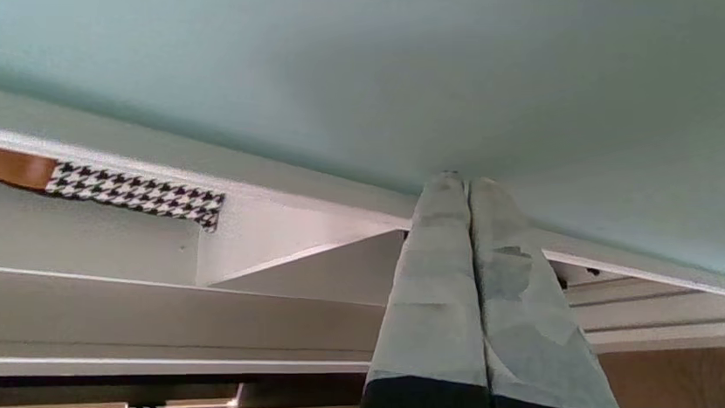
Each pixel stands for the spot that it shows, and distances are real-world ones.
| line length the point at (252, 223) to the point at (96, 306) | 260 millimetres. |
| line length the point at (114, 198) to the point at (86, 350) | 222 millimetres. |
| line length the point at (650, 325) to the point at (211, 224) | 655 millimetres. |
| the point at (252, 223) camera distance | 771 millimetres. |
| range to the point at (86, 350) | 813 millimetres. |
